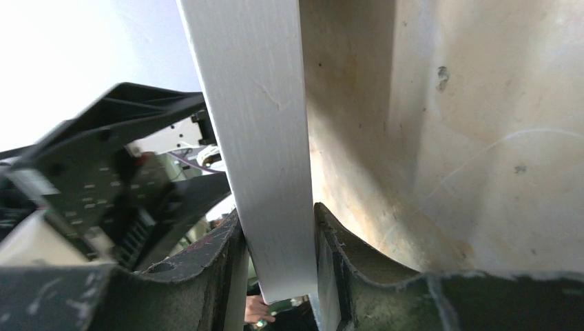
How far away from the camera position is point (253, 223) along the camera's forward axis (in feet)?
0.362

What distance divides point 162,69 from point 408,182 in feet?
2.862

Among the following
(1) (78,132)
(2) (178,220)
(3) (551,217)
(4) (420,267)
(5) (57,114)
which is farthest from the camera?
(5) (57,114)

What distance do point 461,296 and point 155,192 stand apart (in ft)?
0.853

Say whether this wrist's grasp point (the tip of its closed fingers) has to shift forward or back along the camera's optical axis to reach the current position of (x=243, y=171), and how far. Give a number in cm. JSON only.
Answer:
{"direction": "back", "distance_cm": 5.1}

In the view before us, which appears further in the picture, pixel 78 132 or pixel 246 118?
pixel 78 132

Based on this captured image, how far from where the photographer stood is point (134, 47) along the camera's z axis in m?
0.762

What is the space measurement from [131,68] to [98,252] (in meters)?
0.746

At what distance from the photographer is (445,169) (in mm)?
76

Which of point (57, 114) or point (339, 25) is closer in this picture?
point (339, 25)

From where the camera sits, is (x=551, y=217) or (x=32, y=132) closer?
(x=551, y=217)

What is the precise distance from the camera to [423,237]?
0.097 meters

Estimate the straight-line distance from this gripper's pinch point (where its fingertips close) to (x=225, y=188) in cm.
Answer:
13.4

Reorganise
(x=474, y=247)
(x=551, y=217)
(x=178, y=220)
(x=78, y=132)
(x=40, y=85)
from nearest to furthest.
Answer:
1. (x=551, y=217)
2. (x=474, y=247)
3. (x=78, y=132)
4. (x=178, y=220)
5. (x=40, y=85)

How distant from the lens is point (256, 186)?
10.1cm

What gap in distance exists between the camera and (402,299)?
0.146ft

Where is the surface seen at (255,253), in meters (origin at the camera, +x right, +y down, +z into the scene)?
(-0.015, 0.034, 0.120)

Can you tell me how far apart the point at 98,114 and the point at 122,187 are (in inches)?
2.10

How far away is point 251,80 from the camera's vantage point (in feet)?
0.266

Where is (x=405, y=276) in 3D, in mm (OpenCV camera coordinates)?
(25, 24, 66)

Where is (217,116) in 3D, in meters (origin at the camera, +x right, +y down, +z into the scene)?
(-0.022, -0.015, 0.087)

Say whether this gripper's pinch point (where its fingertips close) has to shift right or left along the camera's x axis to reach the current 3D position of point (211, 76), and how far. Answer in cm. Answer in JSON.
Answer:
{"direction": "left", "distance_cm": 1.8}

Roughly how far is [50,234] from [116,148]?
0.209ft

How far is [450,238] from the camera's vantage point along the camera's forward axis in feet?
0.269

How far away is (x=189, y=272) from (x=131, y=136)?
0.155 m

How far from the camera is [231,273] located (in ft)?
0.298

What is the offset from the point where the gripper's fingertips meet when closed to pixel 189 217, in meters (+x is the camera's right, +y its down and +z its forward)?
(-0.082, 0.021, 0.099)
